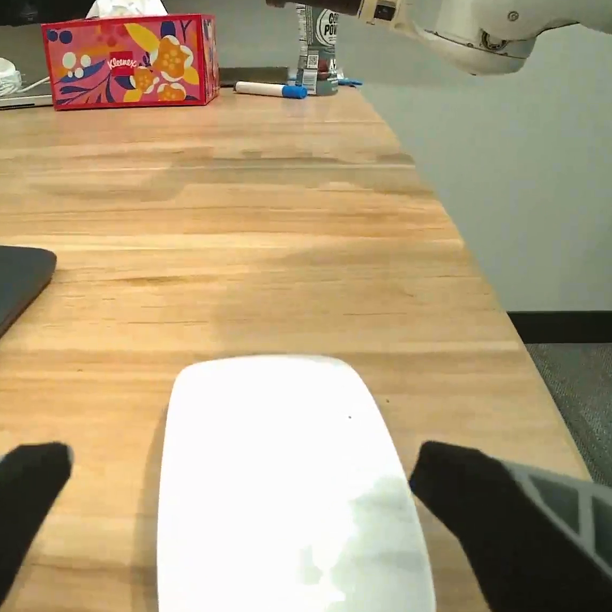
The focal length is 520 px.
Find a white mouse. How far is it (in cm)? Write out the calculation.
Location: (292, 559)
Edge pixels: (157, 546), (421, 530)
Size in pixels = √((421 - 157)² + (546 - 530)²) = 264 px
Real size ≈ 6.2 cm
Depth = focal length · real size / size in pixels = 520 · 6.2 / 264 = 12.2 cm
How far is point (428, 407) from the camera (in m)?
0.164
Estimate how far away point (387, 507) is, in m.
0.124
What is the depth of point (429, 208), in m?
0.325
